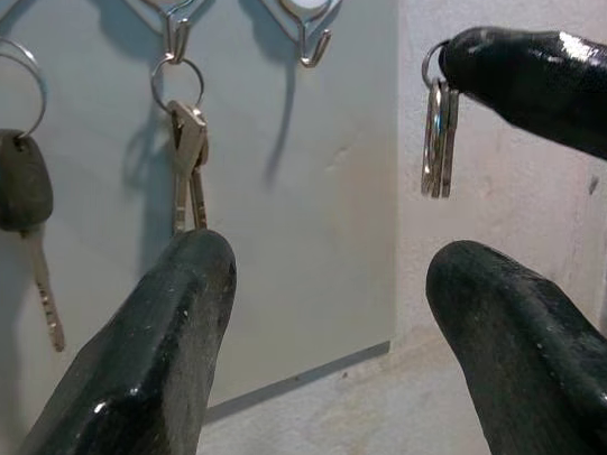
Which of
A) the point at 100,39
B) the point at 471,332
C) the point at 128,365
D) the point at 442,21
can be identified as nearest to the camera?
the point at 128,365

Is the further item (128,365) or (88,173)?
(88,173)

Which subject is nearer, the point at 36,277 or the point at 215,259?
the point at 215,259

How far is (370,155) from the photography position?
24.7 cm

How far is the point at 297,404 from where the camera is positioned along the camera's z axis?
10.20 inches

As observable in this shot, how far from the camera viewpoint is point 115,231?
7.27 inches

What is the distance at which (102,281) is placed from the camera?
186mm

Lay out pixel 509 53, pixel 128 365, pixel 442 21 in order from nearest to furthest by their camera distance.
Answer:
1. pixel 128 365
2. pixel 509 53
3. pixel 442 21

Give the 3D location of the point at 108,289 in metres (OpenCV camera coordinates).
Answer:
(-0.080, 0.026, 0.188)

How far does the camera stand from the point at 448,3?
0.261m

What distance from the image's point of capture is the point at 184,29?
0.599 ft

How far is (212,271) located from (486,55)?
0.367 ft

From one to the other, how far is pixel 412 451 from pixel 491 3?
0.302 metres

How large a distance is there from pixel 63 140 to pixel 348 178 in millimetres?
136

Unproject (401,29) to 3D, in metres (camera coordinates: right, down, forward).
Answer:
(0.053, -0.107, 0.245)

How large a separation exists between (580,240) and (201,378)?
401 mm

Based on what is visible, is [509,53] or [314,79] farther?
[314,79]

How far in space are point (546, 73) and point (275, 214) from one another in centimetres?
13.0

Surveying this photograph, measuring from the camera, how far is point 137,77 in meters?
0.178

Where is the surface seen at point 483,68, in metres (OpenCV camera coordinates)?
(0.057, -0.050, 0.144)

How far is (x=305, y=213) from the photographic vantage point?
23.2cm

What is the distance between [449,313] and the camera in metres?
0.095

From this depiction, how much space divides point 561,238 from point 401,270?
0.581 ft
